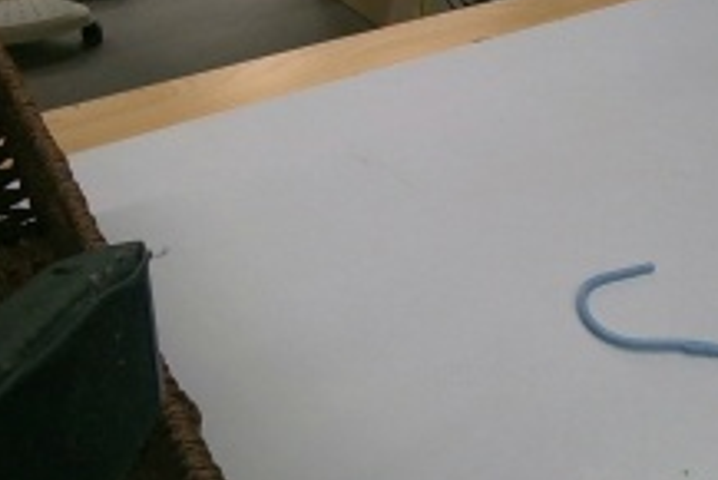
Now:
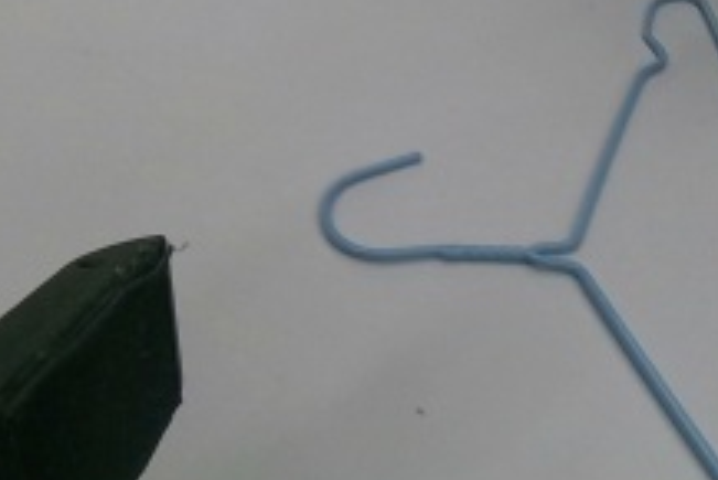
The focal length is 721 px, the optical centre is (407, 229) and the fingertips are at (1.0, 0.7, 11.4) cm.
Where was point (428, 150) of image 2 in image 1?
[658, 262]
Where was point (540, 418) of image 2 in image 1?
out of view
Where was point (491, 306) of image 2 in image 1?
out of view
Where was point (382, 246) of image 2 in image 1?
[634, 336]
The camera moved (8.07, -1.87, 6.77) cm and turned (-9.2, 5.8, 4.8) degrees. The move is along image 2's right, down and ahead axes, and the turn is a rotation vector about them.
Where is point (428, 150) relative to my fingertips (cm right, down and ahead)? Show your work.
Match in image 1: (658, 262)
Lens distortion: small
Without the rotation = (658, 262) rotated by (9.2, -5.8, -4.8) degrees = (577, 129)
Shift in x = 577 - 428 = 149 px
Pixels from centre = 577 - 407 = 170 px
Depth = (focal length * move right - pixels from centre * move ahead) / shift = (721 * 8.07 - 170 * 6.77) / 149 = (5818.47 - 1150.9) / 149 = 4667.57 / 149 = 31.3 cm
Right of the camera = (x - centre x) * depth / focal length = (428 - 407) * 31.3 / 721 = 0.9 cm
Down from the camera = (y - centre y) * depth / focal length = (150 - 229) * 31.3 / 721 = -3.4 cm
Offset = (right, down, depth) - fingertips = (0.9, -3.4, 31.3) - (1.0, 0.7, 11.4) = (-0.1, -4.1, 19.9) cm
Between the fingers? no
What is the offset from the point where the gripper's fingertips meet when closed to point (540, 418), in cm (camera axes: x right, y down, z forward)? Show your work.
Match in image 1: out of view, so can't triangulate
Estimated depth ~ 23.3 cm
Right of the camera = (x - centre x) * depth / focal length = (540 - 407) * 23.3 / 721 = 4.3 cm
Down from the camera = (y - centre y) * depth / focal length = (418 - 229) * 23.3 / 721 = 6.1 cm
Offset = (right, down, depth) - fingertips = (4.3, 6.1, 23.3) - (1.0, 0.7, 11.4) = (3.3, 5.4, 11.9) cm
Between the fingers? no
